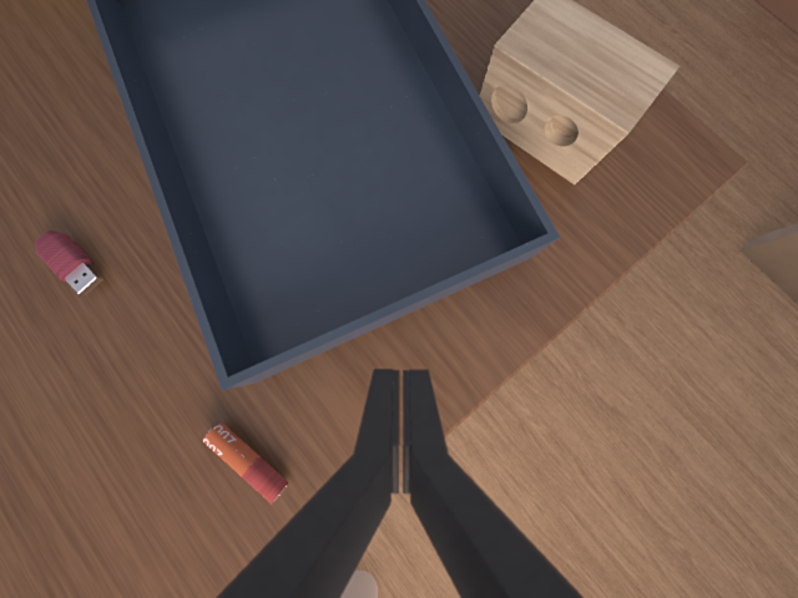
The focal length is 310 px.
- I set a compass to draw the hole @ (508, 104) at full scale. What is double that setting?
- 0.8 in
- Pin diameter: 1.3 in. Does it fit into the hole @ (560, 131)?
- no
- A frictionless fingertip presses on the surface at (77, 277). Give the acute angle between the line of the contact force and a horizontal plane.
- 89 deg
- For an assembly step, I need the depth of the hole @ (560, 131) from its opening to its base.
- 0.3 in
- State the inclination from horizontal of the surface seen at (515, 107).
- 90 deg
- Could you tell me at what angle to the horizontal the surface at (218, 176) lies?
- 0 deg
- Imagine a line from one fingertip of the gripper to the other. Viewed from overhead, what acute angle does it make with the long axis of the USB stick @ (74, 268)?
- 43 deg
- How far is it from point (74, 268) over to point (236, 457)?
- 5.2 in
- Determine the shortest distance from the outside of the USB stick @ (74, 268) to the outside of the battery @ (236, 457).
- 3.9 in
